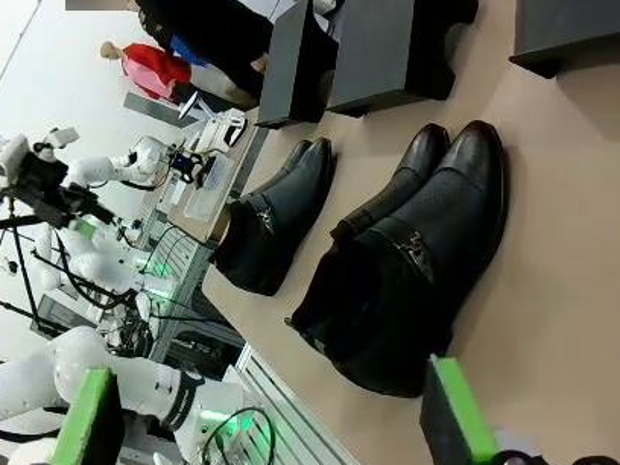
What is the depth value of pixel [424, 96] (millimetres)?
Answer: 640 millimetres or so.
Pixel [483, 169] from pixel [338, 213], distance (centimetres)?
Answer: Just about 33 centimetres.
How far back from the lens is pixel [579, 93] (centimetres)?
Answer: The camera is 44 centimetres from pixel [579, 93].
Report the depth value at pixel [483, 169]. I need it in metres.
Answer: That's 0.48 metres.
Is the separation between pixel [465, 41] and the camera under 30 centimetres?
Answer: No
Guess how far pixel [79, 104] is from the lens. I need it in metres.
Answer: That's 4.26 metres.
